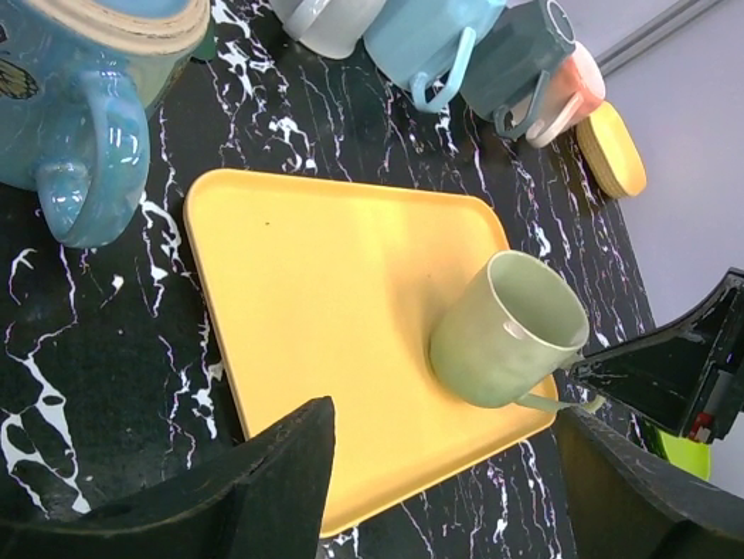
<question>When passing the pale grey-white mug at 515,329 over to the white mug at 329,27, does the object travel leftward in the photo?
1. yes
2. no</question>
<answer>1</answer>
<question>To line the white mug at 329,27 up vertically with the pale grey-white mug at 515,329 in the picture, must the white mug at 329,27 slide to the right?
1. no
2. yes</question>
<answer>2</answer>
